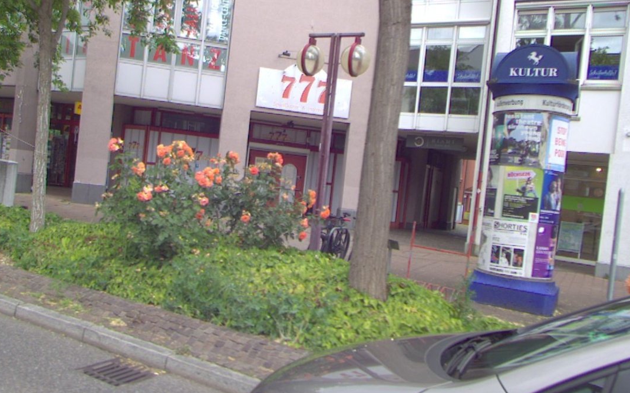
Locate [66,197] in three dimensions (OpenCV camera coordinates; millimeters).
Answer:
(-8192, 33, 18551)

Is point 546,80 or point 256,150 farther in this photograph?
point 256,150

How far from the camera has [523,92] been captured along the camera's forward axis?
9.66m

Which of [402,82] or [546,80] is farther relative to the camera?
[546,80]

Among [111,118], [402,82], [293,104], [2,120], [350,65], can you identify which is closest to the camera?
[402,82]

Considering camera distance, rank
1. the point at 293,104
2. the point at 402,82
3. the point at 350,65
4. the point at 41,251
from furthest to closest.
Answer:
the point at 293,104, the point at 350,65, the point at 41,251, the point at 402,82

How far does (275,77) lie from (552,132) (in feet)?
33.1

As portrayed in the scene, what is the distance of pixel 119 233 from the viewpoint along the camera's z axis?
762cm

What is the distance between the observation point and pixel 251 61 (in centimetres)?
1786

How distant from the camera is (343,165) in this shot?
62.4 ft

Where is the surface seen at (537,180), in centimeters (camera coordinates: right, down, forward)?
(355, -25, 965)

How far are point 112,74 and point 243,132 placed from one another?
4233mm

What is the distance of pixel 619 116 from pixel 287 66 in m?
9.17

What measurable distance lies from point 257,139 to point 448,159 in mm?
10484

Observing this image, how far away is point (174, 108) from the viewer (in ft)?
62.9

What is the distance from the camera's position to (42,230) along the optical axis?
8.39 m

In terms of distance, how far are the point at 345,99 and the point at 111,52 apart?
7.32 m

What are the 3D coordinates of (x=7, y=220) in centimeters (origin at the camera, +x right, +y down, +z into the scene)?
(-485, 36, 881)

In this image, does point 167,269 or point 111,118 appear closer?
point 167,269

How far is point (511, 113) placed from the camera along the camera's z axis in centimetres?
982

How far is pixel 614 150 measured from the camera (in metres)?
15.1

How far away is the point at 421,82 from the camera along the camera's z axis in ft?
60.3

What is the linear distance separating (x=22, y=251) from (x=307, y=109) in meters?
12.1
